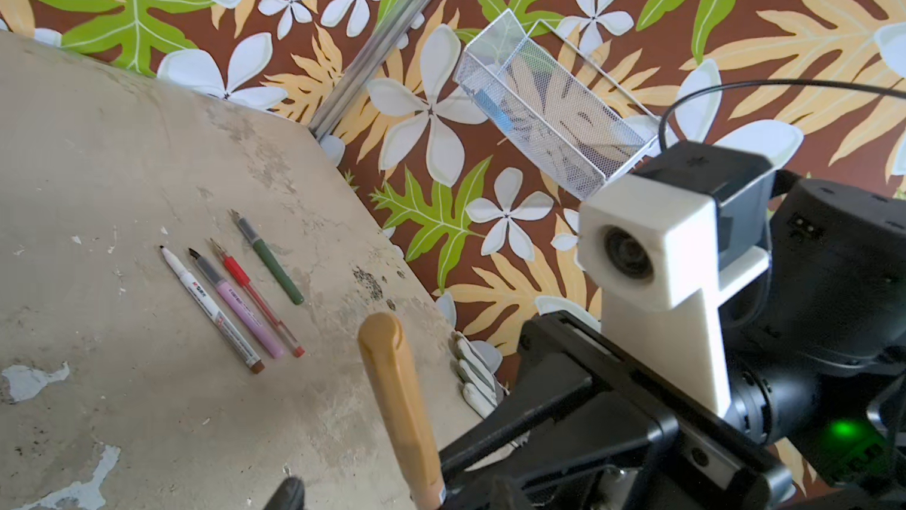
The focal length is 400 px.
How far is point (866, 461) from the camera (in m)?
0.18
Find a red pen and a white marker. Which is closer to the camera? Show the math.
Red pen: at (234, 269), depth ≈ 38.6 cm
White marker: at (194, 286), depth ≈ 33.8 cm
Compare the depths: 33.8 < 38.6
Closer to the camera: white marker
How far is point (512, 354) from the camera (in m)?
0.73
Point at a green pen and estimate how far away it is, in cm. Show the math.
Pixel: (254, 239)
Endpoints: (232, 210), (302, 303)
Apparent size = √((302 - 232)² + (303 - 210)²) = 116 px
Physical size ≈ 12.8 cm
Depth = focal length × physical size / apparent size = 400 × 12.8 / 116 = 44.1 cm
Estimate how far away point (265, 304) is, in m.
0.39
